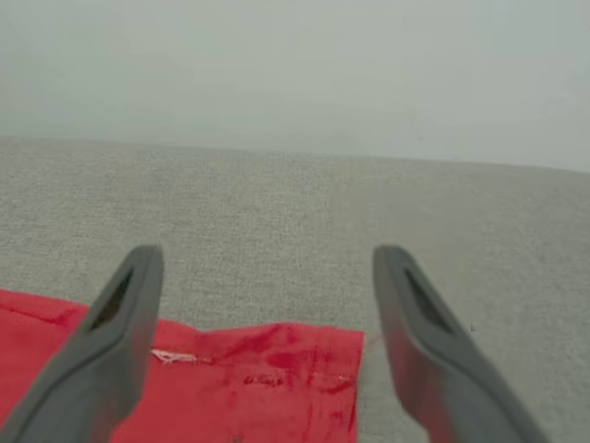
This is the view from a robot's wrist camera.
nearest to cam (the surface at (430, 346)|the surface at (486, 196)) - The surface at (430, 346).
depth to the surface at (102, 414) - 74 mm.
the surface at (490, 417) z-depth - 72 mm.
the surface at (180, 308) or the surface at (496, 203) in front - The surface at (180, 308).
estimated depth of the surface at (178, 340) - 238 mm.
